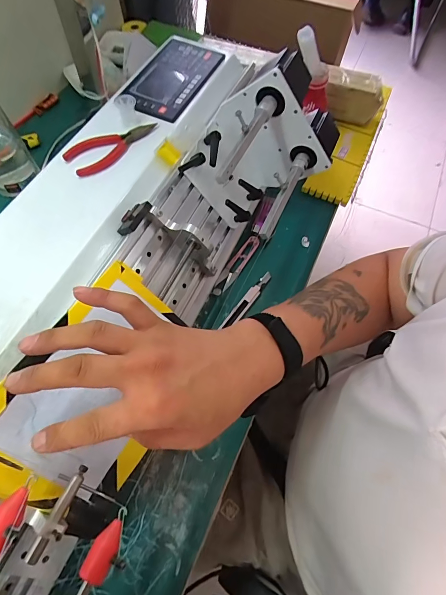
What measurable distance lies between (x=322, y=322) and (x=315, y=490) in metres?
0.193

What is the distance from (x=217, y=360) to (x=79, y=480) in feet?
0.471

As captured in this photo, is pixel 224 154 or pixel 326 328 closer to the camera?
pixel 326 328

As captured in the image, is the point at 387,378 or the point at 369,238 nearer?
the point at 387,378

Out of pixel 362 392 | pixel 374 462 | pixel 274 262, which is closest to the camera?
pixel 374 462

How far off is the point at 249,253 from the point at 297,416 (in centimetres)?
28.0

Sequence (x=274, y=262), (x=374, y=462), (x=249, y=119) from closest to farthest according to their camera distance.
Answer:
(x=374, y=462) → (x=249, y=119) → (x=274, y=262)

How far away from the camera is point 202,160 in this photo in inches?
16.90

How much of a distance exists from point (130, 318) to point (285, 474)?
375 millimetres

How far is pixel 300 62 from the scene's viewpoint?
416 mm

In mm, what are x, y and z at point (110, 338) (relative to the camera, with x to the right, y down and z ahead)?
(-84, 30, 256)

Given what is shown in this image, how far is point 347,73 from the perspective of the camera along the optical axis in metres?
0.634

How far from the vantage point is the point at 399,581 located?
23.3cm

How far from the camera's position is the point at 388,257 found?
0.448 metres

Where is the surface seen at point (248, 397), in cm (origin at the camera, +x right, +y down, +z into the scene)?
(2.1, 8.5, 29.0)

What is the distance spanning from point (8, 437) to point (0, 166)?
0.443 m

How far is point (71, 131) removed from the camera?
2.072 ft

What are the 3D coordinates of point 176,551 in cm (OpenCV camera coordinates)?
(-5.0, 27.0, 36.5)

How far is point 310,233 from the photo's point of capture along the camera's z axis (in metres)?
0.566

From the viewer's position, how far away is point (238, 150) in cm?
37.0

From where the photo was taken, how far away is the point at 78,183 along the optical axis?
1.348ft

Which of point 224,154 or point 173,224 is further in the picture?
point 224,154

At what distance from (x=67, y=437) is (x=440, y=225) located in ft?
6.425
